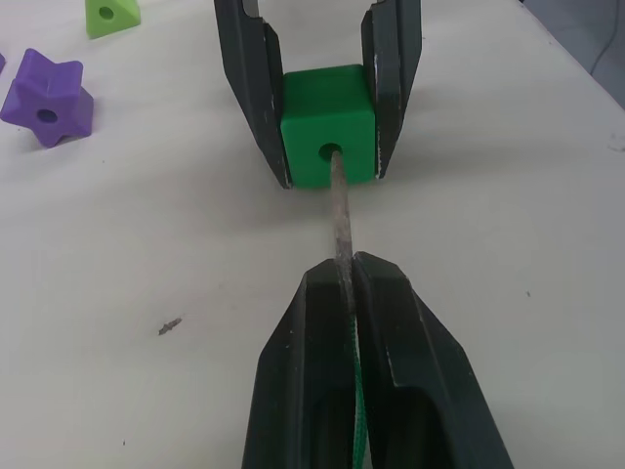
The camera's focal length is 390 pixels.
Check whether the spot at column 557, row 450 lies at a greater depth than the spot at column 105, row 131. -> No
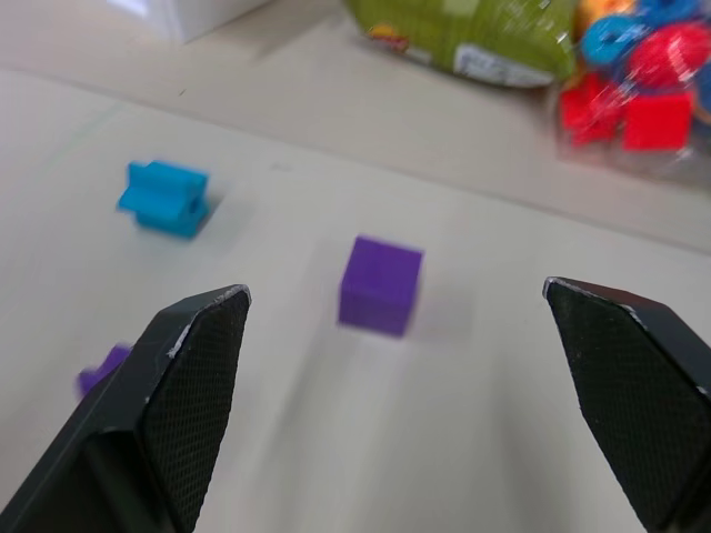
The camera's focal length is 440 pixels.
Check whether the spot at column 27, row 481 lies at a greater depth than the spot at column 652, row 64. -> No
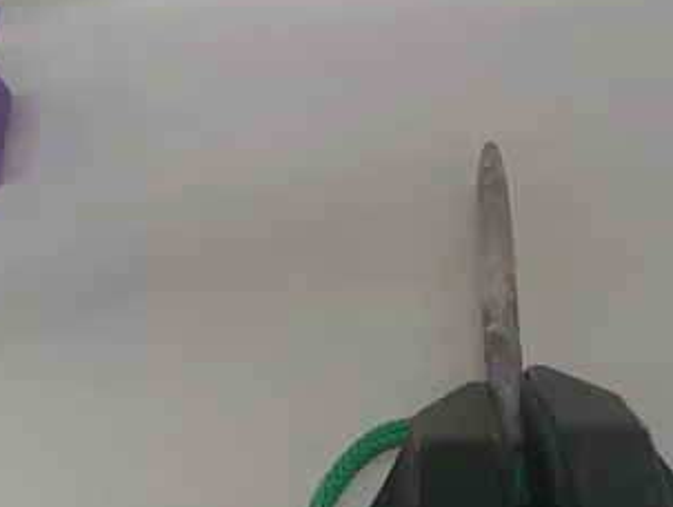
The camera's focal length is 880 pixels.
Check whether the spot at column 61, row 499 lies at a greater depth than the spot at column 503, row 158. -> No
